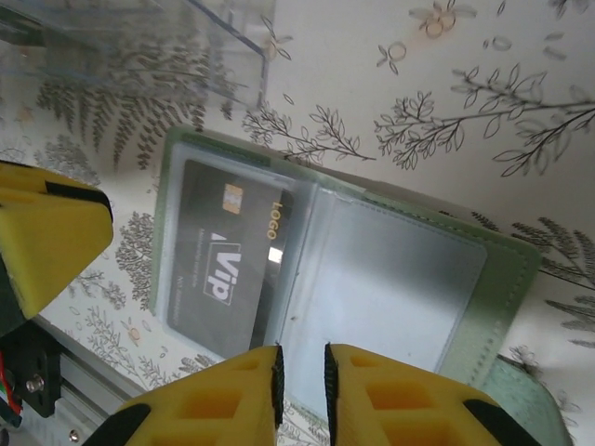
Shift needed to aim at the holder at pixel (139, 46), excluding any forward motion? A rough figure will do.
Answer:
Left 8 cm and up 8 cm
Left or right of the gripper: the dark grey credit card at pixel (228, 265)?
Answer:
Left
Quick check: fingertips to the holder at pixel (139, 46), along the approach axis, how far? A rough figure will do.
Answer:
13 cm
